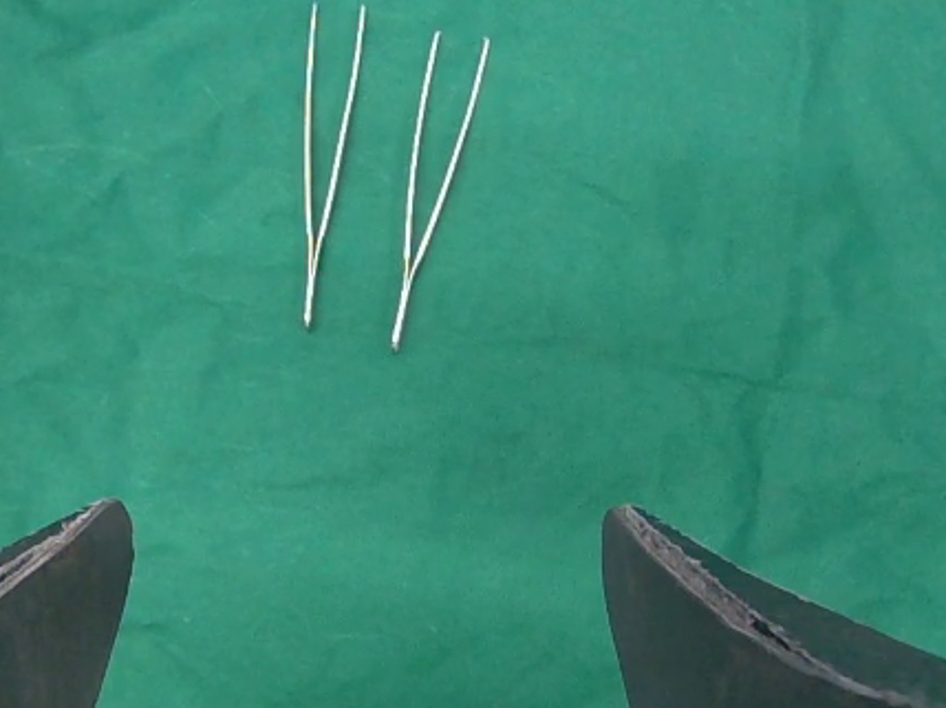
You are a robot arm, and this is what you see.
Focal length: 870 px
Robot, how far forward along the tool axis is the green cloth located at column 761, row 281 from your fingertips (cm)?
17.5

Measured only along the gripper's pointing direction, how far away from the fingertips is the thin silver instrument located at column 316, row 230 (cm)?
19.8

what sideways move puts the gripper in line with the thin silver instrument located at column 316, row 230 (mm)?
left by 30

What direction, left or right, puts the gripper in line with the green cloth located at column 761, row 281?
right

